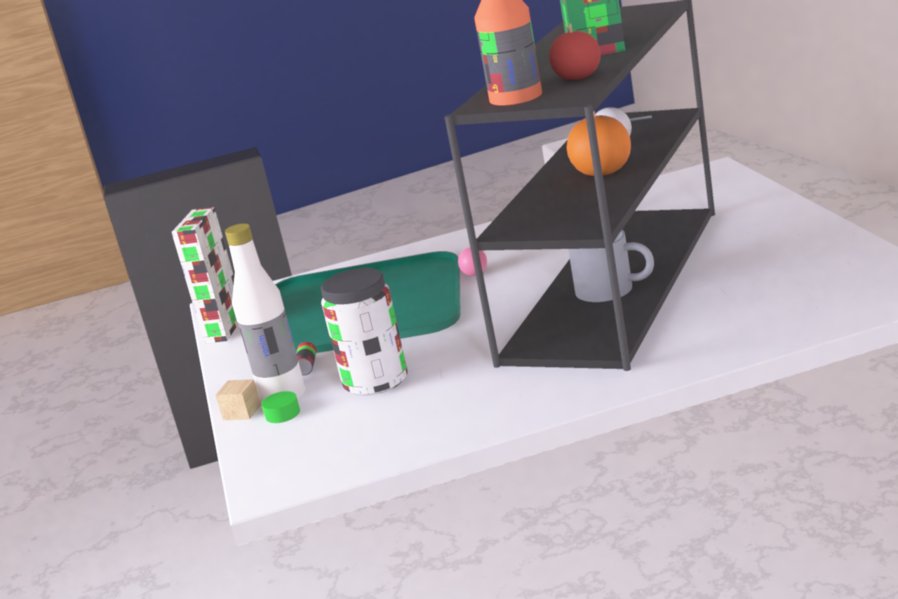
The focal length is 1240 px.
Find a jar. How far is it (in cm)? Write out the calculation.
Location: (363, 332)
Opposite edges: (348, 270), (379, 393)
Apparent size = √((379 - 348)² + (393 - 270)²) = 127 px
Actual size ≈ 15.7 cm
Distance = focal length · actual size / apparent size = 1240 · 15.7 / 127 = 153.3 cm
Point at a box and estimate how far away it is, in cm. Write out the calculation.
Location: (207, 273)
Opposite edges: (190, 212), (227, 340)
Apparent size = √((227 - 190)² + (340 - 212)²) = 133 px
Actual size ≈ 19.1 cm
Distance = focal length · actual size / apparent size = 1240 · 19.1 / 133 = 178.1 cm
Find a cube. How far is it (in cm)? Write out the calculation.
Location: (238, 400)
Opposite edges: (217, 400), (259, 399)
Apparent size = √((259 - 217)² + (400 - 399)²) = 42 px
Actual size ≈ 5.2 cm
Distance = focal length · actual size / apparent size = 1240 · 5.2 / 42 = 153.5 cm
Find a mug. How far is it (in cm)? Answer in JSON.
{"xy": [597, 273], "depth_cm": 163.0}
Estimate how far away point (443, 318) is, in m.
1.714
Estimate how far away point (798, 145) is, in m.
4.634
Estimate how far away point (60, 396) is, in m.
3.927
